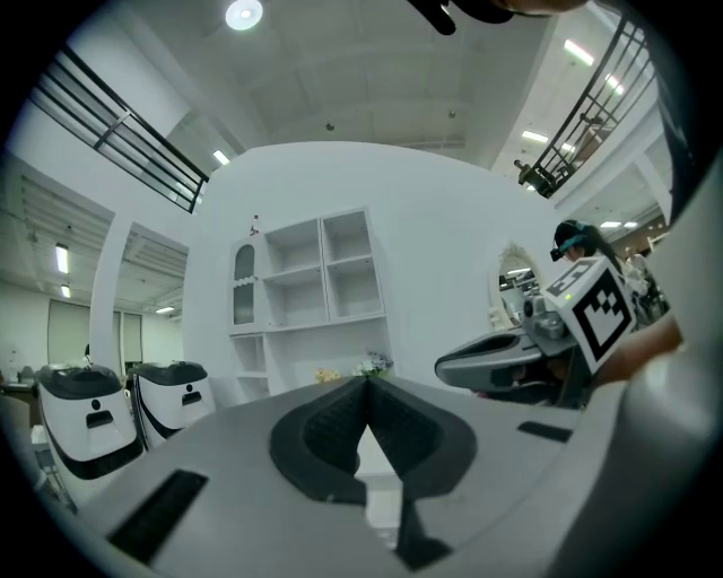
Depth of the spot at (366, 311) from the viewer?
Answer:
Estimated at 1080 mm.
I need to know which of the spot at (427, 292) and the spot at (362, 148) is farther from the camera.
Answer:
The farther one is the spot at (362, 148).
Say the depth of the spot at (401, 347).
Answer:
The camera is 1017 mm from the spot at (401, 347).
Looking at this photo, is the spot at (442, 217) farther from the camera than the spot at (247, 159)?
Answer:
No.
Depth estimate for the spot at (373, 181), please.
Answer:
I'd estimate 1298 mm.
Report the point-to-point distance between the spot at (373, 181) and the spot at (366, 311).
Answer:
Roughly 1080 mm.
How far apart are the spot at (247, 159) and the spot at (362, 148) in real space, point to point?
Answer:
About 1580 mm apart.
